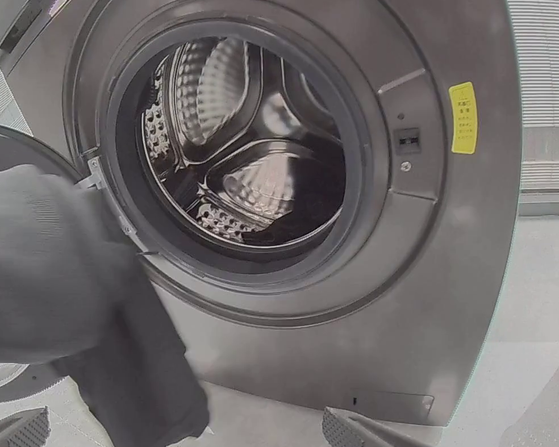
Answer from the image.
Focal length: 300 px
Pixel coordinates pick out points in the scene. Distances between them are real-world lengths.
Measure how far point x=313, y=7 and point x=183, y=83 are from each other. Approximately 44.2 centimetres.
How much distance lies between point x=209, y=264 and point x=295, y=418, point to point? Close to 31.7 centimetres.
Check which of point x=403, y=346 and point x=183, y=83 is farther from the camera. Looks like point x=183, y=83.
Compute the depth of point x=209, y=264 in camera coordinates. It's roughly 40.7 centimetres from the lens.
Report the depth difference of point x=295, y=418 with respect to point x=77, y=83. Just about 16.5 centimetres.
Give me the range from the camera to point x=346, y=83. I'd say 24.4 centimetres.
